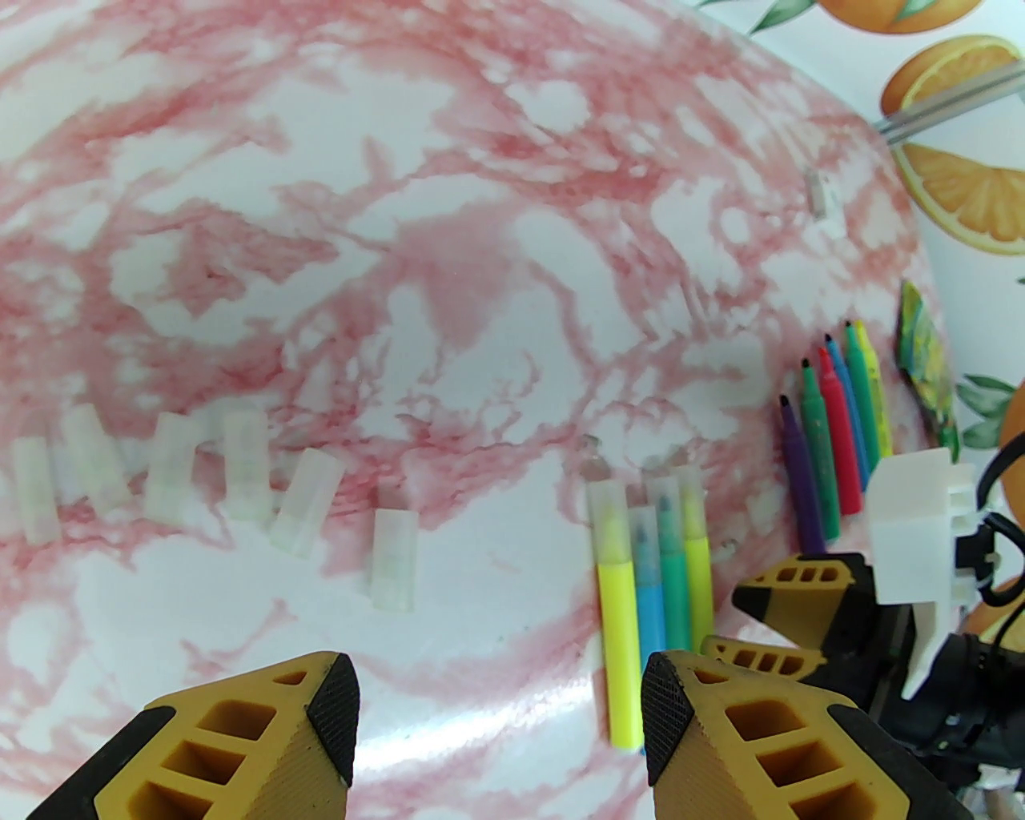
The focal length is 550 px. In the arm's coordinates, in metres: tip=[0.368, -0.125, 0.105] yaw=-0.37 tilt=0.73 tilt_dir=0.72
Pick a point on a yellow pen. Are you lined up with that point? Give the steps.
Yellow pen: at (606, 496)
Where the gripper would land if lowered vertically: (359, 584)
Offset right in the image ≈ 0.100 m
Offset up in the image ≈ 0.031 m
Image right, in the arm's axes = (cos(yaw), sin(yaw)) = (cos(-0.37), sin(-0.37)) = (0.932, -0.362)
Image up, in the arm's axes = (-sin(yaw), cos(yaw)) = (0.362, 0.932)
Move = offset right · image right + offset up · image up = 0.100 · (0.932, -0.362) + 0.031 · (0.362, 0.932) = (0.104, -0.007) m
New position = tip + move = (0.368, -0.125) + (0.104, -0.007) = (0.472, -0.132) m
Distance to move = √(0.104² + (-0.007)²) = 0.104 m
Lined up (within 0.02 m)? 0.104 ≥ 0.02, so no
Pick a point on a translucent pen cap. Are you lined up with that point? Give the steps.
Translucent pen cap: at (318, 474)
Where the gripper would land if lowered vertically: (359, 584)
Offset right in the image ≈ -0.015 m
Offset up in the image ≈ 0.039 m
Image right, in the arm's axes = (cos(yaw), sin(yaw)) = (cos(-0.37), sin(-0.37)) = (0.932, -0.362)
Image up, in the arm's axes = (-sin(yaw), cos(yaw)) = (0.362, 0.932)
Move = offset right · image right + offset up · image up = -0.015 · (0.932, -0.362) + 0.039 · (0.362, 0.932) = (0.000, 0.042) m
New position = tip + move = (0.368, -0.125) + (0.000, 0.042) = (0.368, -0.083) m
Distance to move = √(0.000² + 0.042²) = 0.042 m
Lined up (within 0.02 m)? 0.042 ≥ 0.02, so no
